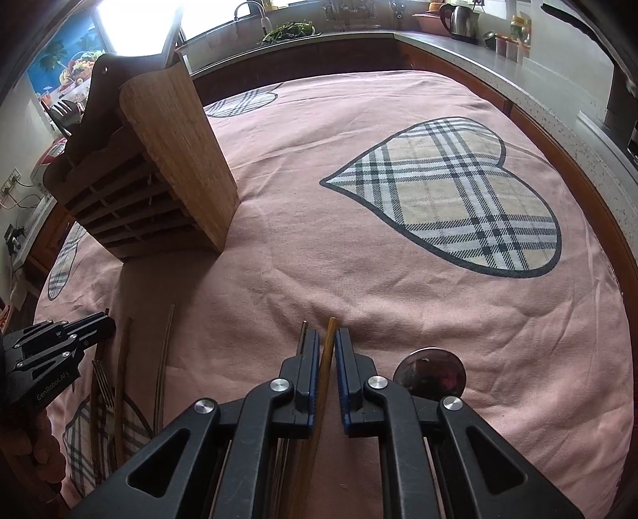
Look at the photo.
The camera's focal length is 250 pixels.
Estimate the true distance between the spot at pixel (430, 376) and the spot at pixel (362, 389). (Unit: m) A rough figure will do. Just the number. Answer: 0.04
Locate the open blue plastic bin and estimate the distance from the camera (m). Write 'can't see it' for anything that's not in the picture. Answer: can't see it
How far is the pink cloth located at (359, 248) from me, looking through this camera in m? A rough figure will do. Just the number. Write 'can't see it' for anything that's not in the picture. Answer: 0.15
